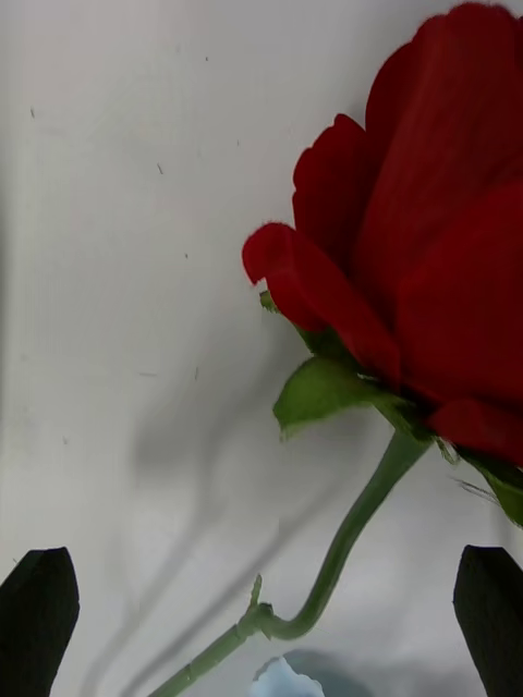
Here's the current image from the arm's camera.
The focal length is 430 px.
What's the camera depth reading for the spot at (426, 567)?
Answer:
Approximately 15 cm.
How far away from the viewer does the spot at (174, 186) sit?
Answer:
Approximately 10 cm.
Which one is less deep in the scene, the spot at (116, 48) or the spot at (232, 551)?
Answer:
The spot at (116, 48).
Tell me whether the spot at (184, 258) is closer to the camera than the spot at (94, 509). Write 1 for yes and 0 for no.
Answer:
1
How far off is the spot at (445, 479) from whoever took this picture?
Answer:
Approximately 13 cm.
